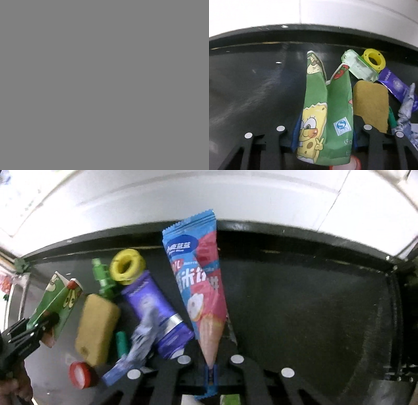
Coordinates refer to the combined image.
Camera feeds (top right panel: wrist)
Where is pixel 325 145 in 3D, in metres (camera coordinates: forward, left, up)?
(0.077, -0.008, -0.047)

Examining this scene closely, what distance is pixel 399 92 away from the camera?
0.181 m

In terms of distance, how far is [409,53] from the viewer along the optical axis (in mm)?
203

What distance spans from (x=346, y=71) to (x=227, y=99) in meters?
0.234

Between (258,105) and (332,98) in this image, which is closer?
(332,98)

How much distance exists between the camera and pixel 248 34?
193mm

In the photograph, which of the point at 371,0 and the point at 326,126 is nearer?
the point at 326,126

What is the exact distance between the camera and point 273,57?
0.214m

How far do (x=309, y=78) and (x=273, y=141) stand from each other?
0.069 meters

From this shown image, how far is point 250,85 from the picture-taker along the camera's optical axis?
0.194m

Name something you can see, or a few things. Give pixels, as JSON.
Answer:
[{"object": "yellow sponge", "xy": [371, 105]}, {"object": "green cartoon carton", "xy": [327, 116]}]

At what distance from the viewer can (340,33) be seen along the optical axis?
0.192m

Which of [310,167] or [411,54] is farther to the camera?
[411,54]

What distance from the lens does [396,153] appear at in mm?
47

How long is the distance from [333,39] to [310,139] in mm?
189

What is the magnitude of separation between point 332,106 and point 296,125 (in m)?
0.036

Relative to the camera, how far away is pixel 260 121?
17.2 centimetres

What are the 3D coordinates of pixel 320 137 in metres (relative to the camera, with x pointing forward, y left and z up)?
(0.079, -0.005, -0.041)
